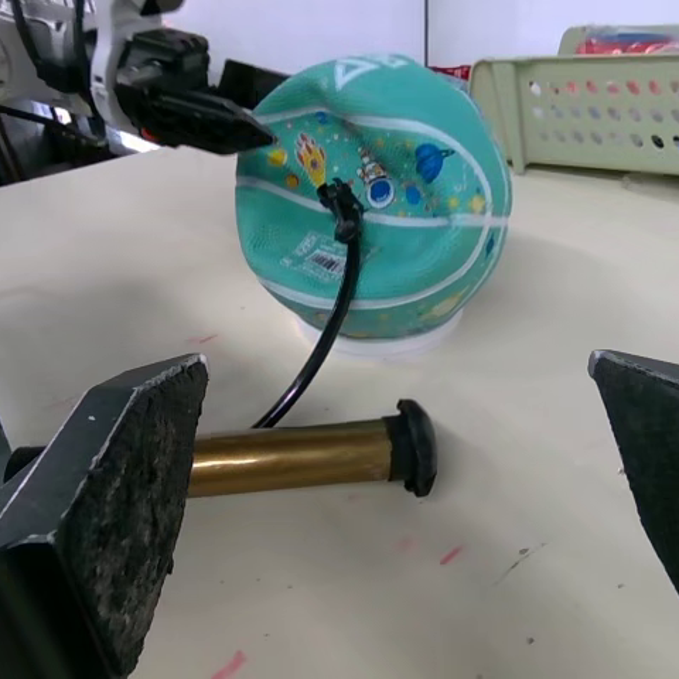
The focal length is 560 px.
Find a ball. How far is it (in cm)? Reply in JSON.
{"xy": [375, 212], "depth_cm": 30.1}
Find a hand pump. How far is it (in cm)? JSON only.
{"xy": [292, 456], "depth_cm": 25.3}
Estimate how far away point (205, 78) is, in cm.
32.8
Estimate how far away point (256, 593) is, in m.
0.23
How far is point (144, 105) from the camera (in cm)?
29.8
